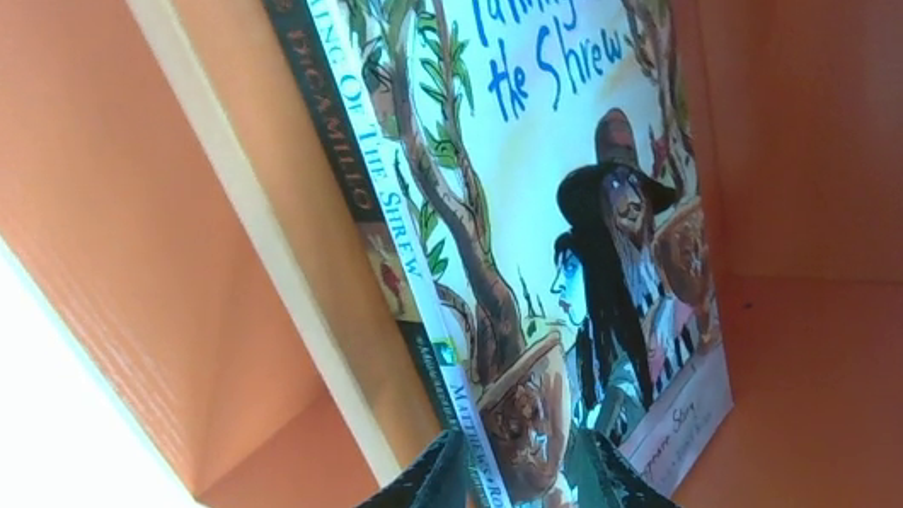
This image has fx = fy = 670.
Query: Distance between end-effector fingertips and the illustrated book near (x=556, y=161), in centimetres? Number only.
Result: 7.1
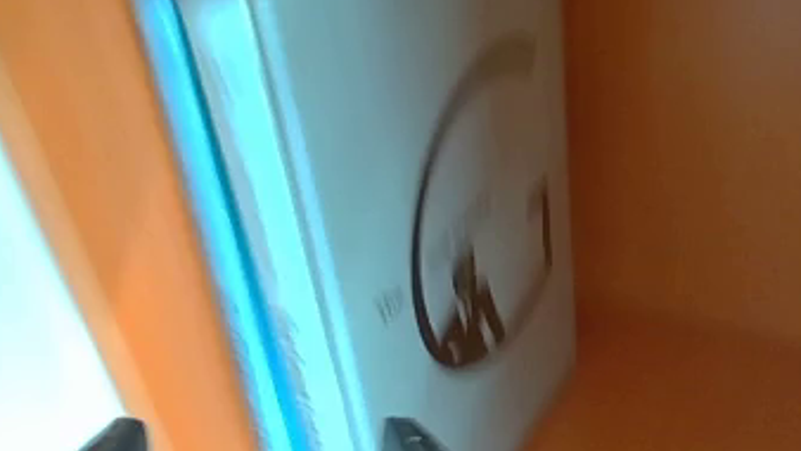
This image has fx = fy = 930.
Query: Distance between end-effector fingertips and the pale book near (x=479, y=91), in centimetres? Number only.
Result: 16.0
